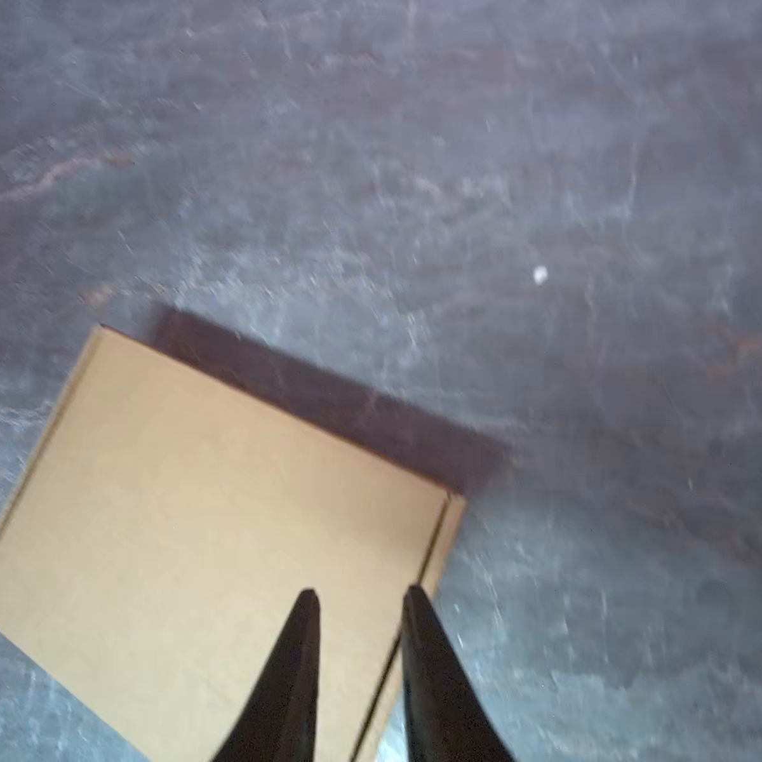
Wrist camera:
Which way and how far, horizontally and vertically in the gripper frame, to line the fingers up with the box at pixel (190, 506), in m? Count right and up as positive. (-0.07, -0.05)
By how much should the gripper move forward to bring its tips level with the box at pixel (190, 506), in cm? 9
